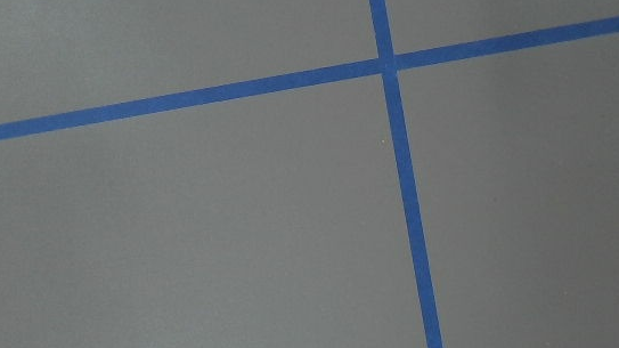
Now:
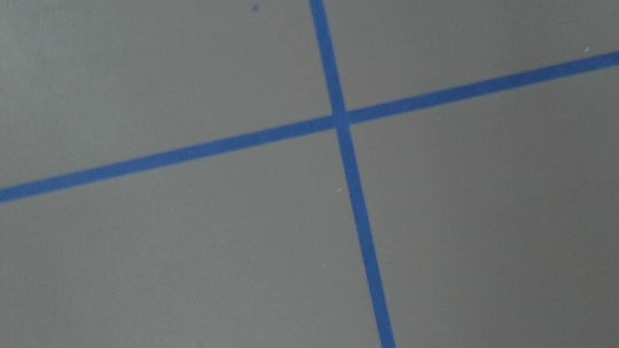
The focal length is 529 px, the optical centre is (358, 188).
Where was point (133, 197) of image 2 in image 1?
[156, 140]
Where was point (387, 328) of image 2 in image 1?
[427, 291]
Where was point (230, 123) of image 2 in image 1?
[266, 63]
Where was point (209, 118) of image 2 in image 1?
[242, 55]
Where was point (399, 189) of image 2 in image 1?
[448, 144]
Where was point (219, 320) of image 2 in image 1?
[247, 276]
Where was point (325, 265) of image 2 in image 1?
[364, 222]
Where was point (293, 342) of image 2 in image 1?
[326, 303]
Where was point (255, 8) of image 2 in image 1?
out of view
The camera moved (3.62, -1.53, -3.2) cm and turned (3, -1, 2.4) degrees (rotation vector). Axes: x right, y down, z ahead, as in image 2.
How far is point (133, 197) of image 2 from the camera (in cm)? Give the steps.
Match in image 1: (156, 140)
Lens distortion: small
With the camera's turn undone = (156, 140) rotated by (-3, 1, -2.4) degrees = (166, 176)
Shift in x = 166 - 133 = 33 px
Pixels from centre = 166 - 358 = -192 px
Depth = (focal length * move right - pixels from centre * move ahead) / shift = (529 * 3.62 - (-192) * (-3.2)) / 33 = (1914.98 - 614.4) / 33 = 1300.58 / 33 = 39.4 cm
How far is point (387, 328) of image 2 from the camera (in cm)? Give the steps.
Match in image 1: (427, 291)
Lens distortion: small
With the camera's turn undone = (427, 291) rotated by (-3, 1, -2.4) degrees = (442, 317)
Shift in x = 442 - 387 = 55 px
Pixels from centre = 442 - 358 = 84 px
Depth = (focal length * move right - pixels from centre * move ahead) / shift = (529 * 3.62 - 84 * (-3.2)) / 55 = (1914.98 - (-268.8)) / 55 = 2183.78 / 55 = 39.7 cm
